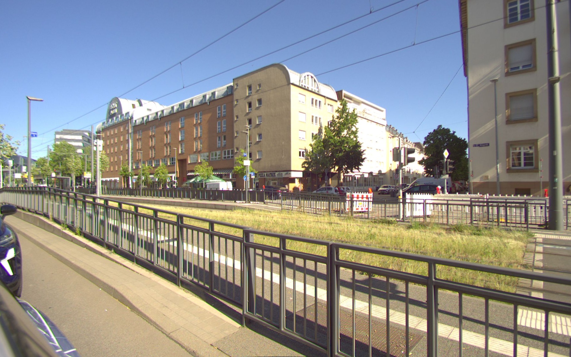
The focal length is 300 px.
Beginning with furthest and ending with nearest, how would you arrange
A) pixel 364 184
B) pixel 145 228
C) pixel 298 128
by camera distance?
pixel 364 184, pixel 298 128, pixel 145 228

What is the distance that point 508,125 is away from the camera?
19.7m

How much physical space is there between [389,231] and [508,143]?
16.1 metres

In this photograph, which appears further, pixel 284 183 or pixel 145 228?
pixel 284 183

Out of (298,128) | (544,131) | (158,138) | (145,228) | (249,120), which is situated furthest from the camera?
(158,138)

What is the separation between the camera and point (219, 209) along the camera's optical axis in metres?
17.8

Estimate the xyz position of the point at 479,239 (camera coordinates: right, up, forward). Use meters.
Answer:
(5.29, -1.60, 7.92)

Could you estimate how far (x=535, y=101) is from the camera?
61.8 ft

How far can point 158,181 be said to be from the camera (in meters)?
70.2

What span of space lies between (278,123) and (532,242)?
3889 cm

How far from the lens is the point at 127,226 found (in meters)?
8.29

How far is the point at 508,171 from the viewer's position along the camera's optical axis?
19.6m

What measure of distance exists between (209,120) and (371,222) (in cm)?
5078

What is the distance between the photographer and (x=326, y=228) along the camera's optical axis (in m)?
9.99

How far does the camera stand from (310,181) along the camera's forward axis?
161 ft

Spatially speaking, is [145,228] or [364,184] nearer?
[145,228]

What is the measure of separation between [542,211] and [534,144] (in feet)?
32.9

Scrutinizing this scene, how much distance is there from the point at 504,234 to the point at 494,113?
15.5 metres

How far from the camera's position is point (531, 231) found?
8.48 m

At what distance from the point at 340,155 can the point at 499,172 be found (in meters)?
23.6

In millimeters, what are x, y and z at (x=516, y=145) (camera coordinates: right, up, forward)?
(15506, 2045, 19537)

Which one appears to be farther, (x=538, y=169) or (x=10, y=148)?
(x=10, y=148)

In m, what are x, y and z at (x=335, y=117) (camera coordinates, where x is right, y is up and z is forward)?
(9.69, 10.21, 52.38)
